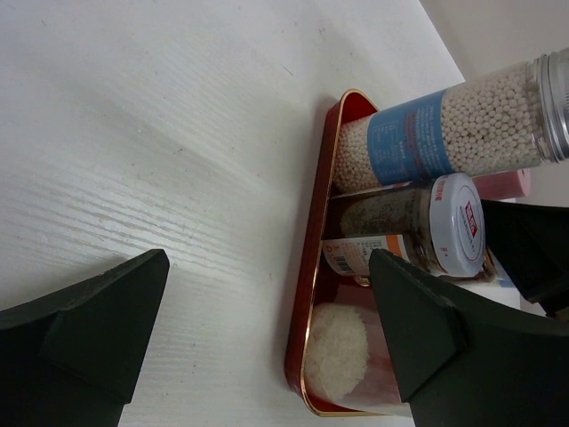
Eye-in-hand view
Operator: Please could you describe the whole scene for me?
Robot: Several jars or bottles are packed into a red tray with a gold-colored rim, which rests on a pale surface with a faint wood-like grain. Dark gripper parts reach in from the bottom and right edges of the view.
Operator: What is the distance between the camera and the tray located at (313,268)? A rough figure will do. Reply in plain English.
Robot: The depth is 223 mm.
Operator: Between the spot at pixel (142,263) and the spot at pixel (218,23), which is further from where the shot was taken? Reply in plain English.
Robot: My answer is the spot at pixel (218,23).
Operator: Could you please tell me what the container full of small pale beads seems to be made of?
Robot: It seems to be made of clear glass or plastic.
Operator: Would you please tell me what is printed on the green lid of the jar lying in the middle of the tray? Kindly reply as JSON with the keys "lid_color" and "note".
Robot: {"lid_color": "white", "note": "The lid is white rather than green, and it has a small red logo on it."}
